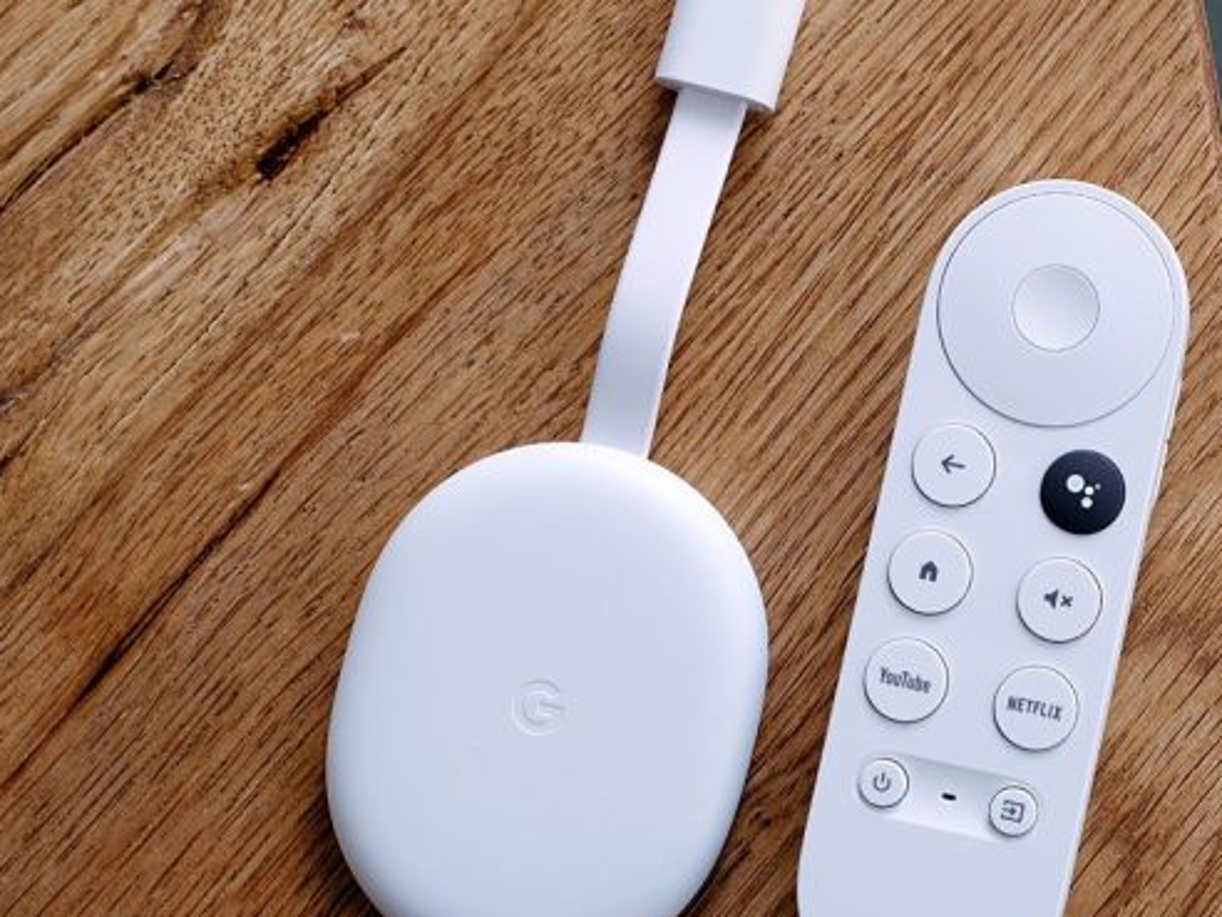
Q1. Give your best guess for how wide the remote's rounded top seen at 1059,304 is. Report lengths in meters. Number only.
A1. 0.035

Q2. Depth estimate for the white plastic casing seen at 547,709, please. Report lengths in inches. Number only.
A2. 16.1

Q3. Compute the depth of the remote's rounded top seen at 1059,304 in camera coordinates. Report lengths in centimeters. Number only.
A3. 40.6

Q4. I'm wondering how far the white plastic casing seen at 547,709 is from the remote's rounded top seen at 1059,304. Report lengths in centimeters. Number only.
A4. 9.4

